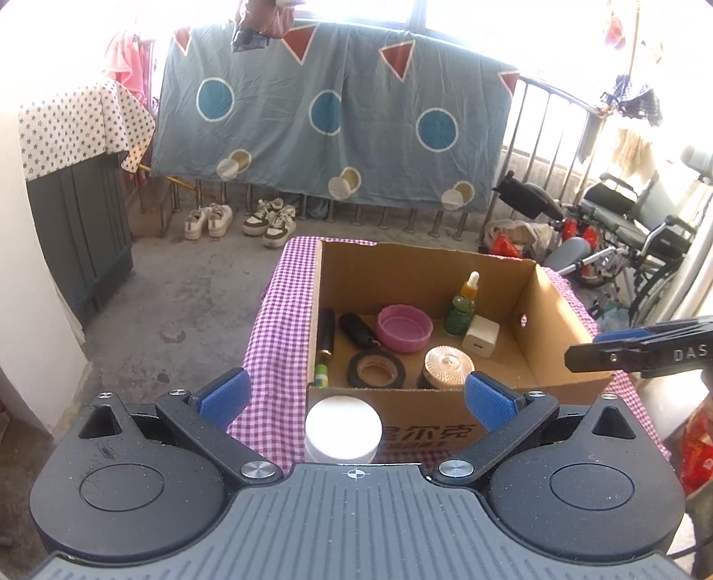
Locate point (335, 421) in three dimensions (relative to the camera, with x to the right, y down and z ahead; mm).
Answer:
(-14, 80, 201)

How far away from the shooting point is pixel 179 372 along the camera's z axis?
0.82m

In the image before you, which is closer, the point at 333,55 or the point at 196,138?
the point at 333,55

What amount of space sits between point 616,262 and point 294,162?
1.41 meters

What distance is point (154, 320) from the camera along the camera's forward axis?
950 mm

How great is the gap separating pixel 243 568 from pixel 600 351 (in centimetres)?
20.1

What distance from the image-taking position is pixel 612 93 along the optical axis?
37.65 inches

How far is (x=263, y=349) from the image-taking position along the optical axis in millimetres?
361

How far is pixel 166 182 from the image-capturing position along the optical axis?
4.686 ft

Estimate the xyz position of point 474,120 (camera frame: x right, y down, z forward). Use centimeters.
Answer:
(53.4, -79.9, 132.5)

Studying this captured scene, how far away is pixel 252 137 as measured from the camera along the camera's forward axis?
1344mm

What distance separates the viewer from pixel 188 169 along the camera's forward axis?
4.555ft

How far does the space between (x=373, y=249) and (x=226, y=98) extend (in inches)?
51.72

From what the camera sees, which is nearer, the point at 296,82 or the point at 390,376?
the point at 390,376

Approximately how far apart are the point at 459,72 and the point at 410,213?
29.82 inches

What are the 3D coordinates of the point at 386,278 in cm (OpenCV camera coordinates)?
(3.4, -1.9, 40.6)

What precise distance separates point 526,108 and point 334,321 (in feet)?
5.13

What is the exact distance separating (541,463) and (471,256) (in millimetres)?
362

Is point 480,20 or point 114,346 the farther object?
point 480,20

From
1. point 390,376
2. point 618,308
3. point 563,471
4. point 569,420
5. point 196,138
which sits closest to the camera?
point 563,471

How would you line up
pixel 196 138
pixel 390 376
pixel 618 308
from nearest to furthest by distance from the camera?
pixel 390 376 → pixel 618 308 → pixel 196 138

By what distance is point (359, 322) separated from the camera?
407mm

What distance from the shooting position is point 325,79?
1209 millimetres
